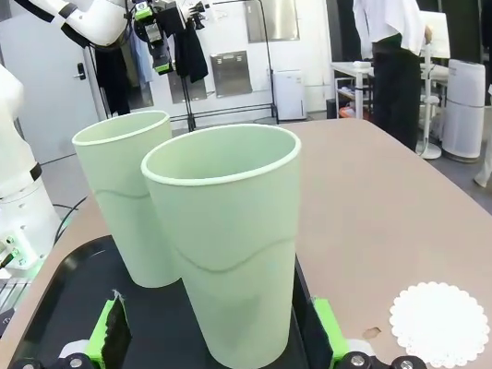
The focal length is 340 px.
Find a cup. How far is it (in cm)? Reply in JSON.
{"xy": [223, 182], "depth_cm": 14.2}
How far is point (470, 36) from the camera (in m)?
3.127
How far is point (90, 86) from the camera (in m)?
3.558
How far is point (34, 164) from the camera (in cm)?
60.7
